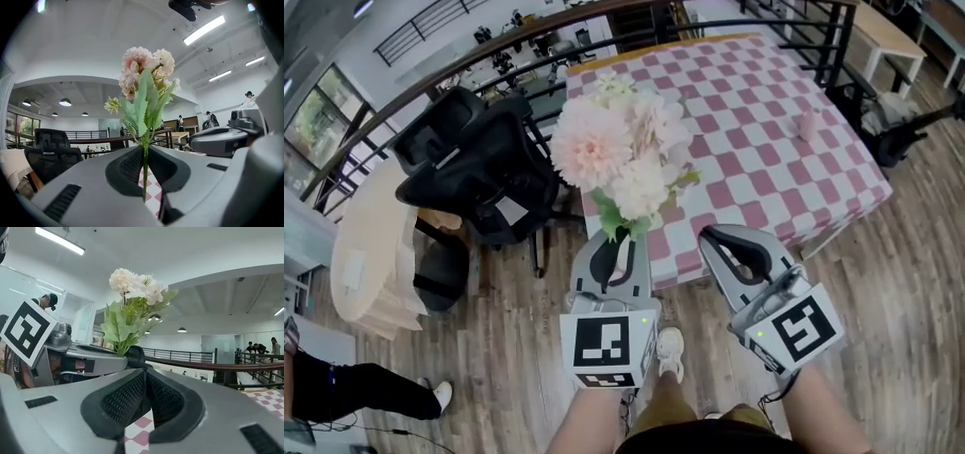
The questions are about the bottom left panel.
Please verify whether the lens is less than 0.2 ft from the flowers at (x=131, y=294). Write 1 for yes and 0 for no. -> 0
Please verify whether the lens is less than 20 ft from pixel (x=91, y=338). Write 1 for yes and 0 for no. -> 1
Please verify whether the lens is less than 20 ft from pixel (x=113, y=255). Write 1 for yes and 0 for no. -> 1
